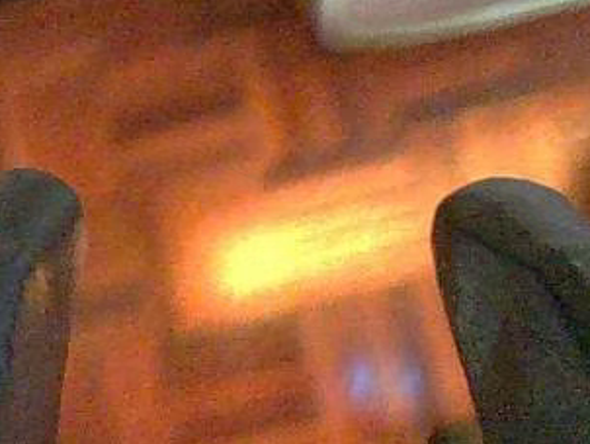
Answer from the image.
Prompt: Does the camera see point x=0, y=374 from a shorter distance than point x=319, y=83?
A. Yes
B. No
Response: A. Yes

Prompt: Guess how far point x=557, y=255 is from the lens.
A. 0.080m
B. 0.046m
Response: A. 0.080m

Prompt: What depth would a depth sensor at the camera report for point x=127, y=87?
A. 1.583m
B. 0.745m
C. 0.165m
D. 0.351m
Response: B. 0.745m

